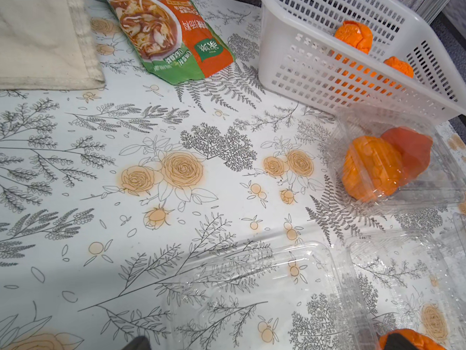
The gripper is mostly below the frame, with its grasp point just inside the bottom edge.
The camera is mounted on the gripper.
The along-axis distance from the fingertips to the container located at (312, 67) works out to twenty-eight centimetres.
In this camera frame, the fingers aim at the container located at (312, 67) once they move up.
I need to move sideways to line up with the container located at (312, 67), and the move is six centimetres to the right.
